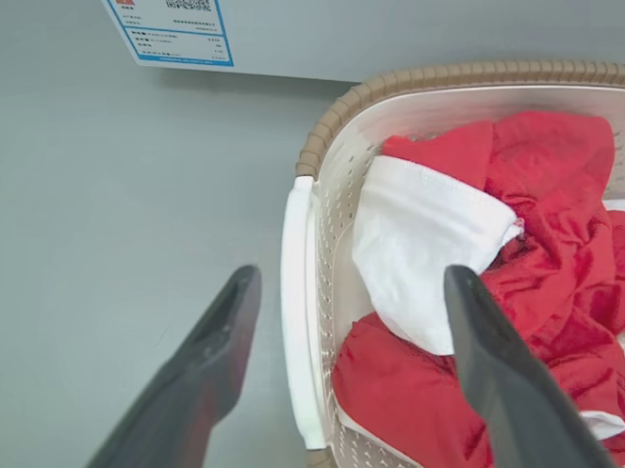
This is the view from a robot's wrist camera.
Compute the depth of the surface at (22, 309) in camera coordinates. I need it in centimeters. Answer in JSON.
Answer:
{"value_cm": 31.8}
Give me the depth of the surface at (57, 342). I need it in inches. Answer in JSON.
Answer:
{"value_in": 12.3}
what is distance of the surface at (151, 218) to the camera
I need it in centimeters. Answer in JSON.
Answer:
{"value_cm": 34.2}
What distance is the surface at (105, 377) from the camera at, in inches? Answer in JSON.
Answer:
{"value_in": 12.0}
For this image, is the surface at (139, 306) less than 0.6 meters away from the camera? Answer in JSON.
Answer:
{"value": true}
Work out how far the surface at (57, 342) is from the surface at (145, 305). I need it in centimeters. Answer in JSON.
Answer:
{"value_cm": 6.0}
